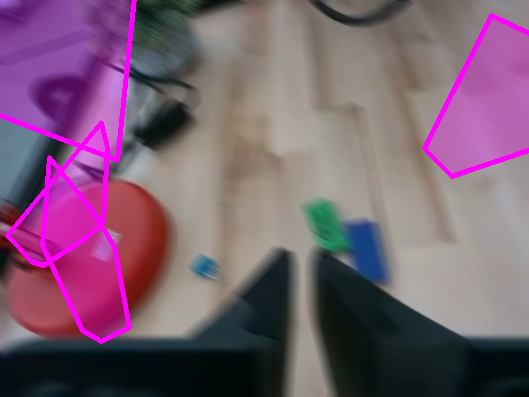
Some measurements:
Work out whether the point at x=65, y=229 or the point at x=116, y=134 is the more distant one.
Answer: That would be the point at x=116, y=134.
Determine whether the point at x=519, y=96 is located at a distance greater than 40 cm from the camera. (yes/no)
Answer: No
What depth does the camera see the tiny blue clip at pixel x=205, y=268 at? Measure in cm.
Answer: Its depth is about 27.9 cm.
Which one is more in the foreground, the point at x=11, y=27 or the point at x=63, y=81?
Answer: Looks like the point at x=63, y=81.
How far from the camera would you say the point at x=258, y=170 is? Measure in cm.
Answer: Somewhere near 32.9 cm.
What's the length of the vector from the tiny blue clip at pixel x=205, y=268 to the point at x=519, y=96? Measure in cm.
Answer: My estimate is 29.0 cm.
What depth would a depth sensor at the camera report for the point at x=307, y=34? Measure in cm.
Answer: Depth: 43.1 cm.
